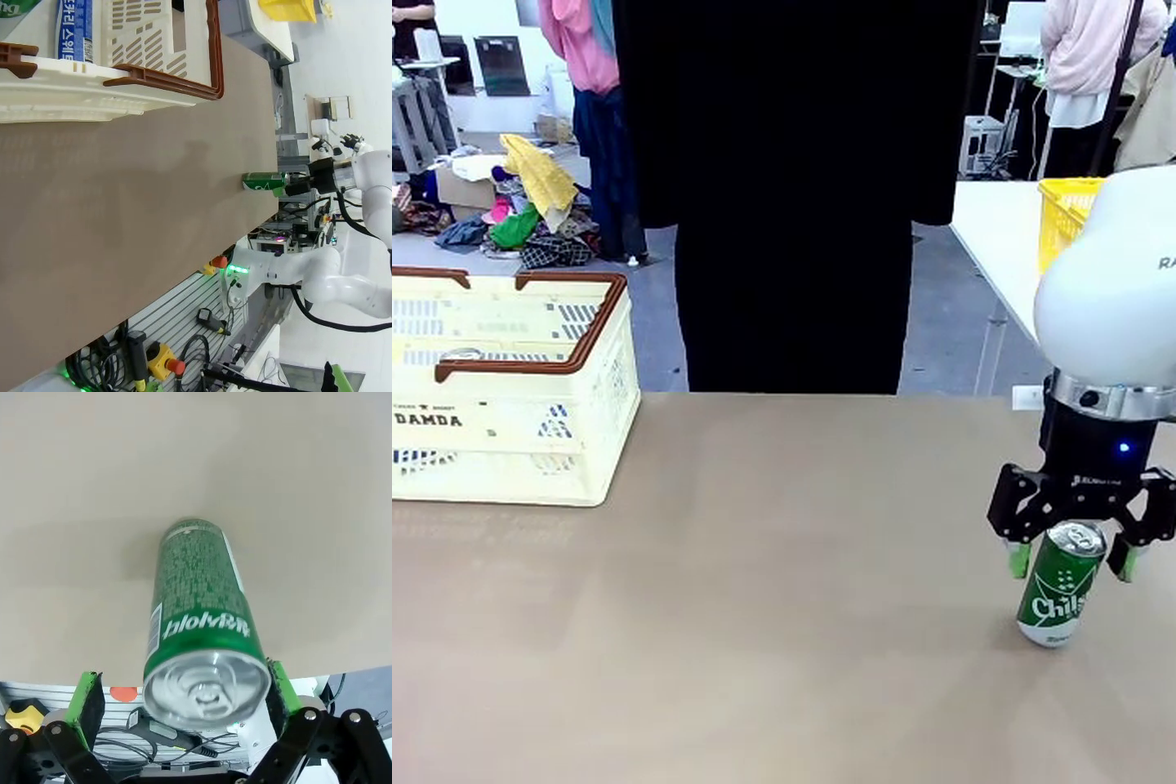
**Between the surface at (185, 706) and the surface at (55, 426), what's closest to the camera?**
the surface at (185, 706)

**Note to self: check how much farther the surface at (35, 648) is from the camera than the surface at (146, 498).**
~0.074 m

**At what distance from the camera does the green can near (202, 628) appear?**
~0.111 m

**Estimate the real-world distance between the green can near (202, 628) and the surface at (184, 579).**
~0.036 m

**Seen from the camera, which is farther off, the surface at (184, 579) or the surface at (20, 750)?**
the surface at (184, 579)

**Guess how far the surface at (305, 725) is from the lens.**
~0.093 m

